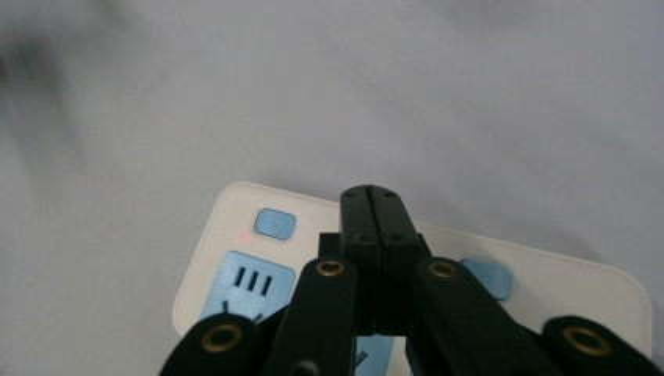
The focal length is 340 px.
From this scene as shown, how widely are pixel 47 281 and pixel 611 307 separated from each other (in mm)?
273

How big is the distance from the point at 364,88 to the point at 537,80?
8.9cm

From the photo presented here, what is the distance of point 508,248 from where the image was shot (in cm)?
12.2

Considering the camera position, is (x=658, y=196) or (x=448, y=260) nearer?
(x=448, y=260)

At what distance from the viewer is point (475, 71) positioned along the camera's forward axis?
18.2cm

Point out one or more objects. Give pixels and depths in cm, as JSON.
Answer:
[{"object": "strip", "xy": [227, 235], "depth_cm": 14.9}, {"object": "blue buttons", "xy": [276, 221], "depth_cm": 14.6}]

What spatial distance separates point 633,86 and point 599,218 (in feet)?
0.227

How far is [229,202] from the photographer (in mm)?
156

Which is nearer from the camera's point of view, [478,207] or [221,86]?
[478,207]

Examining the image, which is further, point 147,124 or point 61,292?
point 147,124

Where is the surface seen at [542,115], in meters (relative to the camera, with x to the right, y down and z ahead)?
(0.103, -0.035, 0.165)

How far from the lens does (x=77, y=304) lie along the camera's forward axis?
189 millimetres

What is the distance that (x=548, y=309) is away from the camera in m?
0.112

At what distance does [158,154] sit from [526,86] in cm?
21.4

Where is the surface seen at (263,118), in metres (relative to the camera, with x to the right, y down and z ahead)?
(-0.040, -0.042, 0.204)

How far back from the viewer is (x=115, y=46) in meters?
0.263

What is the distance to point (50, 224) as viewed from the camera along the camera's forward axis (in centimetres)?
21.4

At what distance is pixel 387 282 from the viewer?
0.078 meters
